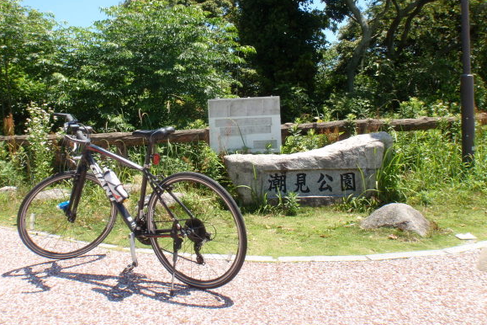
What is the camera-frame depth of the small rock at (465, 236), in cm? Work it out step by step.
Edge pixels: (455, 236), (475, 236)
True size parallel to the image plane ≈ 21.1 cm
Size in the image = 475 − 455 = 20 px
Focal length ≈ 430 px
Distance = focal length × true size ÷ size in the image = 430 × 21.1 ÷ 20 = 453.6 cm
